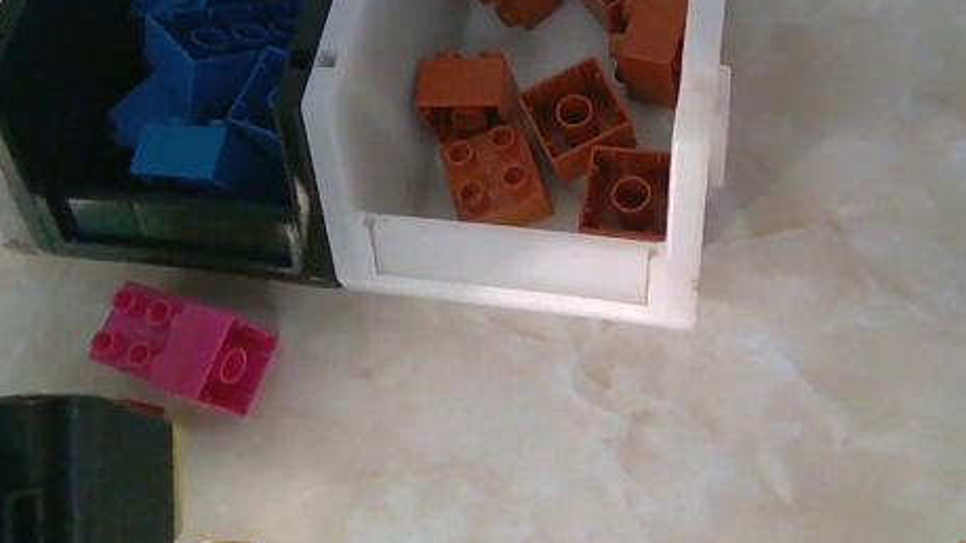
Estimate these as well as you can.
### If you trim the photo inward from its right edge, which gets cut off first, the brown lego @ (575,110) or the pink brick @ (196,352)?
The brown lego

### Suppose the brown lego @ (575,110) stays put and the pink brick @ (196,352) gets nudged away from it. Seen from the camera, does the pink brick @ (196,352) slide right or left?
Left

